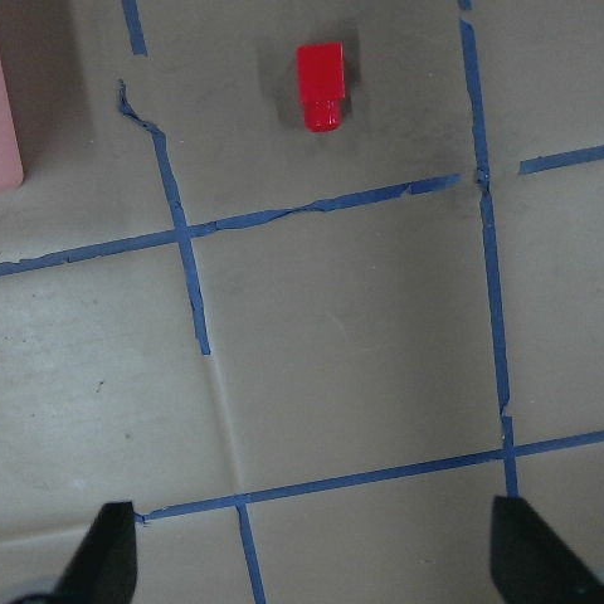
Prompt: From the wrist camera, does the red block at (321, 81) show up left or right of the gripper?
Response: right

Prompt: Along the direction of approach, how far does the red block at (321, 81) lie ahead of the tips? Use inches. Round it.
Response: approximately 11 inches

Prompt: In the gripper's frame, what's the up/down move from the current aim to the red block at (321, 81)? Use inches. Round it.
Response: 7 inches up

